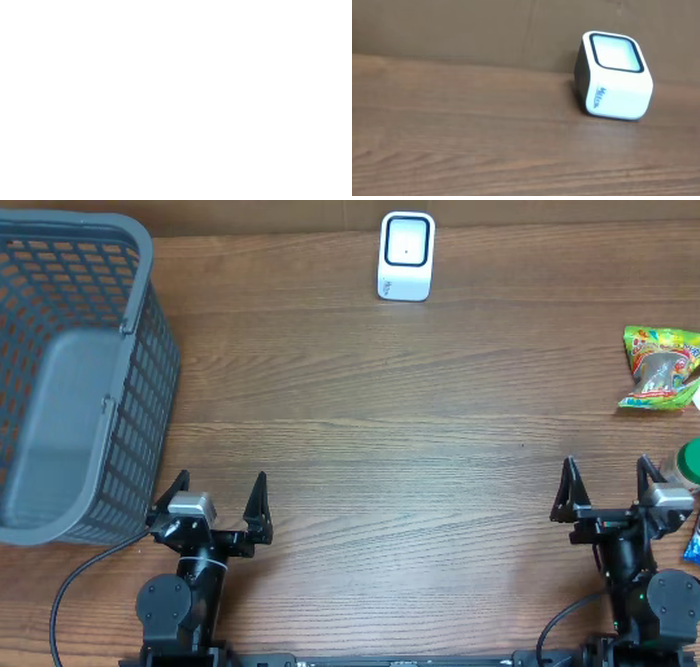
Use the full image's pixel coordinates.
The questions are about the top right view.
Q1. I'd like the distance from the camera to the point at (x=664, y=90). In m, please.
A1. Estimated at 0.682m.

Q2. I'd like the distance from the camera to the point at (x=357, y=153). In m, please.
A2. Estimated at 0.366m.

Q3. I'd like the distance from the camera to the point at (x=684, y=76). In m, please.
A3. Estimated at 0.731m.

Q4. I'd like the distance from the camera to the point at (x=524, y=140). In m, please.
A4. Estimated at 0.452m.

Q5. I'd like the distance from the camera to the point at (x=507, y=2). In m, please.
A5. Estimated at 0.601m.

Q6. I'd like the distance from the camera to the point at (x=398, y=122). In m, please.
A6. Estimated at 0.430m.

